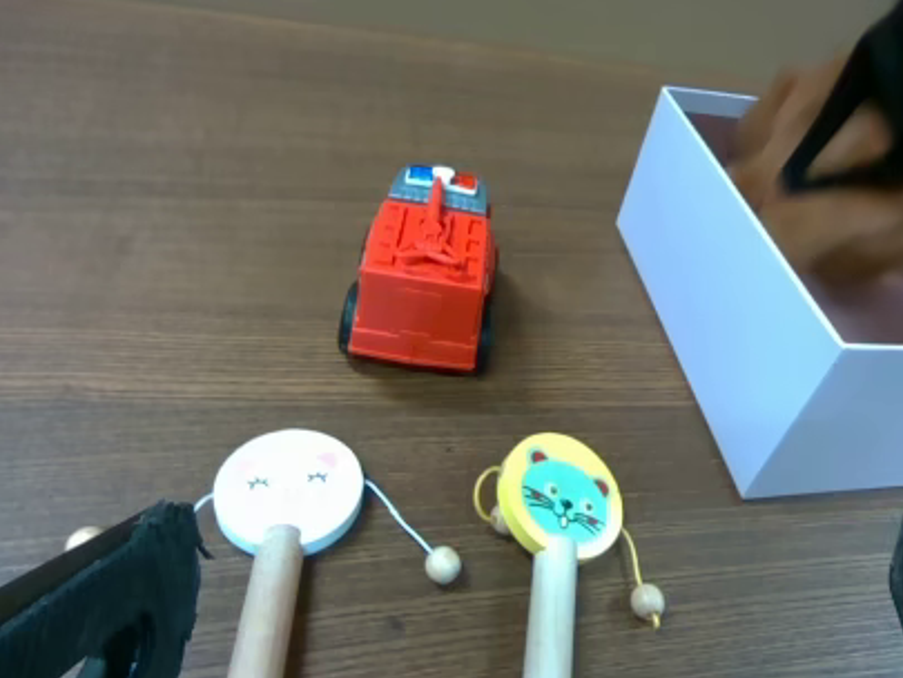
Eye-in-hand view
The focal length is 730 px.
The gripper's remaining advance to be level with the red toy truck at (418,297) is 172 mm.
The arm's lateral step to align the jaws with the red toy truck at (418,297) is 49 mm to the left.
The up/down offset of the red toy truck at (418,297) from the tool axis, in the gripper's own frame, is 52 mm down.
